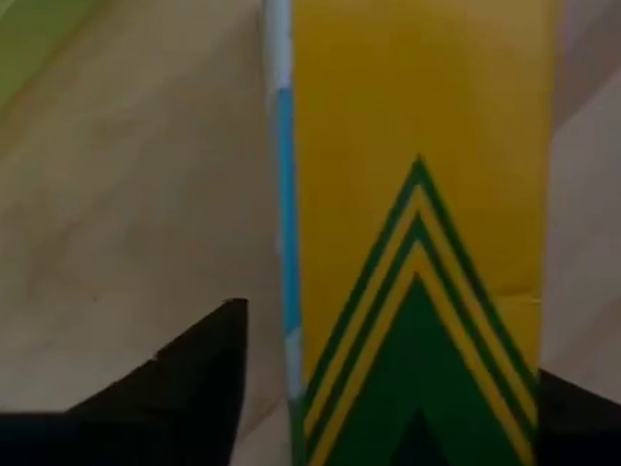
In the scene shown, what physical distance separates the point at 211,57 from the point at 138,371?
7.6 cm

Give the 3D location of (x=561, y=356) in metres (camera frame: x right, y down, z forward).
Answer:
(0.071, 0.035, 0.136)

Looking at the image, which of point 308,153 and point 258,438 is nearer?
point 308,153

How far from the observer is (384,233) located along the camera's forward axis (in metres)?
0.055

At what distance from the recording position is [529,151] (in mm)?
56

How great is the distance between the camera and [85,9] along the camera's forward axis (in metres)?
0.106

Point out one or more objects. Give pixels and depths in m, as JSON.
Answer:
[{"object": "yellow-green crayon box", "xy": [419, 194], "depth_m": 0.055}, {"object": "pale wooden table", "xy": [62, 238], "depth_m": 0.111}]

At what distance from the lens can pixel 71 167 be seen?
11.0 centimetres

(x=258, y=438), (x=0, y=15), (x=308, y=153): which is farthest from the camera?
(x=258, y=438)

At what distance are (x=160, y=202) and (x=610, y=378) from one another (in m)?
0.135

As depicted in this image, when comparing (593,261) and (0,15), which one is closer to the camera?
(0,15)

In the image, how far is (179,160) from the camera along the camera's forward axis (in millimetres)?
114

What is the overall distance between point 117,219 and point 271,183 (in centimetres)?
3.9

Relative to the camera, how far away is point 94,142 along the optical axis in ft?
0.360

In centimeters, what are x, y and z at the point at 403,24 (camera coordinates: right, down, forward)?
(1.0, -2.3, 5.3)

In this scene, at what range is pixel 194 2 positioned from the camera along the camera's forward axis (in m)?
0.110

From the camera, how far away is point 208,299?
0.119 metres

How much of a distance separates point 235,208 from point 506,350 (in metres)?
0.076
